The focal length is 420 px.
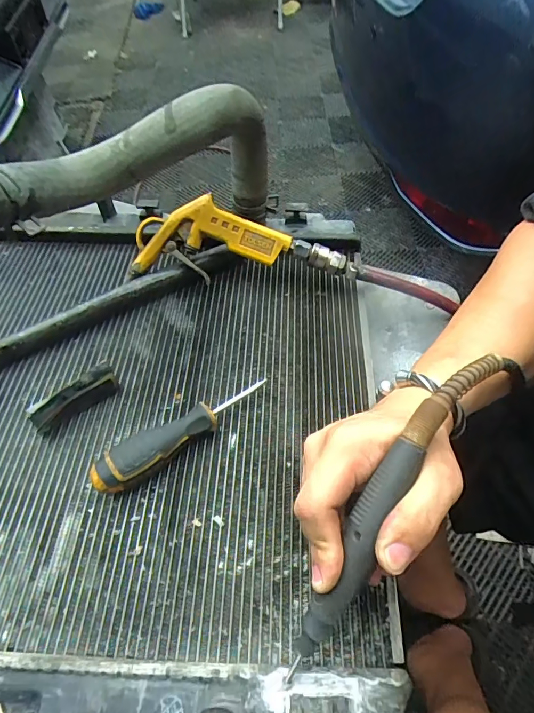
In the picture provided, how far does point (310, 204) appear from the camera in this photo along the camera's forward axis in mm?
1495

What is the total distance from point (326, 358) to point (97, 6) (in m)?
2.686

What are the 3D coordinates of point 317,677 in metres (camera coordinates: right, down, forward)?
(0.030, 0.187, 0.245)

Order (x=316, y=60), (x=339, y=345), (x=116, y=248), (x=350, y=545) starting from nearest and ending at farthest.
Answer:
1. (x=350, y=545)
2. (x=339, y=345)
3. (x=116, y=248)
4. (x=316, y=60)

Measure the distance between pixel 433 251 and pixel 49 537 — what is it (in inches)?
50.42

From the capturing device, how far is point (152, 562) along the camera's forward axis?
291 millimetres

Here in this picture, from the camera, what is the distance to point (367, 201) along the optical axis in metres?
1.485

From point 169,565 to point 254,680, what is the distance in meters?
0.087

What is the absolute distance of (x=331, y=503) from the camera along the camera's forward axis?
0.229m

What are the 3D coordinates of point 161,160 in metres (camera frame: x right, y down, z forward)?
(-0.084, -0.156, 0.335)

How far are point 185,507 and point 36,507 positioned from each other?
0.373 feet

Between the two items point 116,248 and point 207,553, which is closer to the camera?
point 207,553

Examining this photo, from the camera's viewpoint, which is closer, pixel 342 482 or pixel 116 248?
pixel 342 482

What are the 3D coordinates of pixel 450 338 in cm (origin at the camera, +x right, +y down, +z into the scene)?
(14.7, -1.4, 33.9)

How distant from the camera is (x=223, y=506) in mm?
309

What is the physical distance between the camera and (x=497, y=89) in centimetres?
69.9

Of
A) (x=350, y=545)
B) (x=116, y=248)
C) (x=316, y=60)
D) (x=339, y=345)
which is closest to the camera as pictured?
(x=350, y=545)

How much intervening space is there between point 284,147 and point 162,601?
1.730 m

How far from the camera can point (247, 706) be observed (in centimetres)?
23.8

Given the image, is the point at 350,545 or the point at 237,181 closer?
the point at 350,545

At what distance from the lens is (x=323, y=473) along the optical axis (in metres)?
0.236

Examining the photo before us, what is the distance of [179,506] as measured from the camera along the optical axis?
1.032 ft

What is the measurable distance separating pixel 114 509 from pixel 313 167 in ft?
5.256
